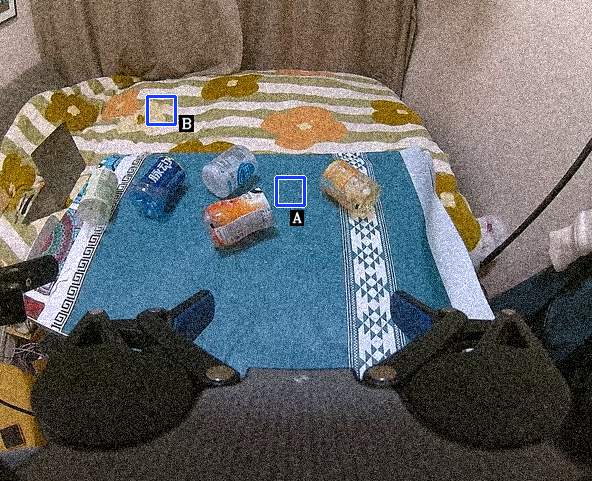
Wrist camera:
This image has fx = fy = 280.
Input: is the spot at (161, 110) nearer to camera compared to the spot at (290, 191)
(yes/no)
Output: No
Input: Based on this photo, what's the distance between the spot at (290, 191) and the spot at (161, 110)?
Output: About 91.1 cm
